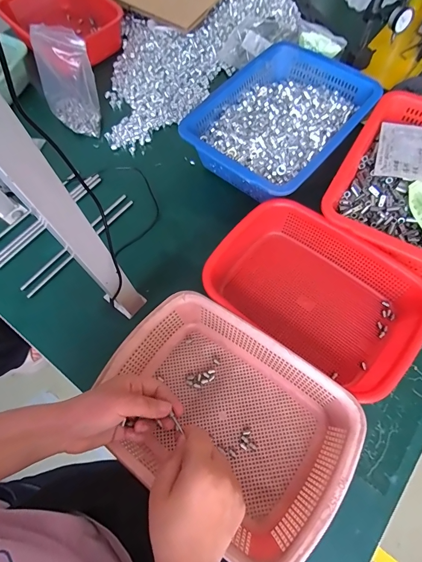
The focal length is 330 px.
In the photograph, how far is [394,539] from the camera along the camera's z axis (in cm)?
103.6

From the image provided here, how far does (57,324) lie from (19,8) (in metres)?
0.877

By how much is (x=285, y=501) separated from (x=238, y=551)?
0.089 metres

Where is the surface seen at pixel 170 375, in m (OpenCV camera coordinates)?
(-0.059, 0.138, 0.484)

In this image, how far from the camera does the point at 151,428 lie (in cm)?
34.4

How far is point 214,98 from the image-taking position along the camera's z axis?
593mm

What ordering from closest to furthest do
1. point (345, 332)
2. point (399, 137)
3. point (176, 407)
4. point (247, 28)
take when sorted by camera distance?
point (176, 407), point (345, 332), point (399, 137), point (247, 28)

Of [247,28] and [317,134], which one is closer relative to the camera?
[317,134]

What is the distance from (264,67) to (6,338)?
1086 mm

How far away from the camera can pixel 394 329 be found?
0.492m

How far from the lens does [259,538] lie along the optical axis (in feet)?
1.256

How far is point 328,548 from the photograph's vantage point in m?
0.395

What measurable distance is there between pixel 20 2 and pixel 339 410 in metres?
1.190

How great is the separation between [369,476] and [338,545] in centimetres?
8.8

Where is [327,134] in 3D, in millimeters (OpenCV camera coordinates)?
(202, -253, 574)

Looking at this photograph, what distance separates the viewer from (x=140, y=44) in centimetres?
78.7

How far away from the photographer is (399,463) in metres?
0.429

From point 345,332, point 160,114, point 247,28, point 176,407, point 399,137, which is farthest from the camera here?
point 247,28

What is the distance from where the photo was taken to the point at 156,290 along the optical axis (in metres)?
0.545

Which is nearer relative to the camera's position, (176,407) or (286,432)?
(176,407)

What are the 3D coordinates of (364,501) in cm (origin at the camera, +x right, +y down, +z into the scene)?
(19.2, 27.6, 41.3)

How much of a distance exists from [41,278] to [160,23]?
67.3 cm

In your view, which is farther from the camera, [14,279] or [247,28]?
[247,28]
